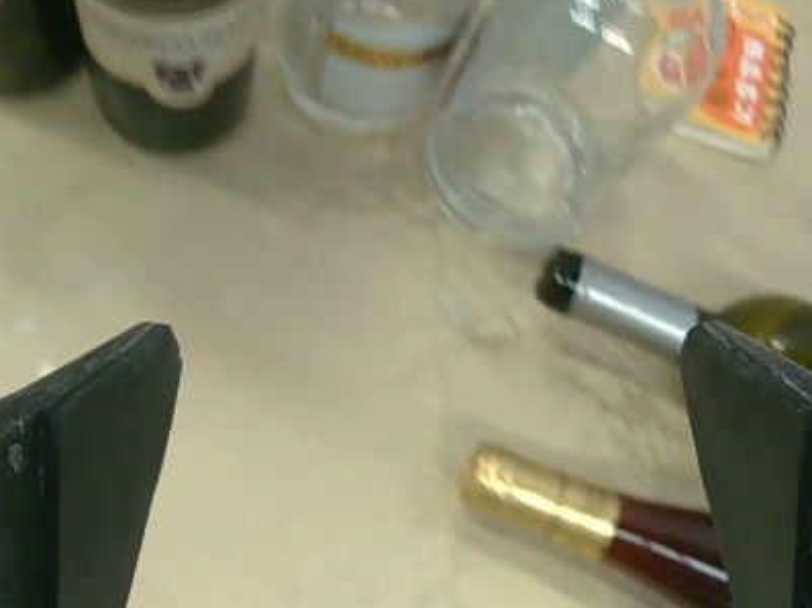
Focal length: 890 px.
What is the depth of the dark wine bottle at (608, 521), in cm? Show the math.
True span: about 3.0 cm
Endpoints: (591, 560), (621, 493)
Span in pixels = sqrt((621 - 591)^2 + (560 - 493)^2) = 73 px
Distance = focal length * true span / span in pixels = 890 * 3.0 / 73 = 36.6 cm
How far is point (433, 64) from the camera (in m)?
0.398
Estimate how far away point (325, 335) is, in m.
0.410
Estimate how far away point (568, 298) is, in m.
0.382
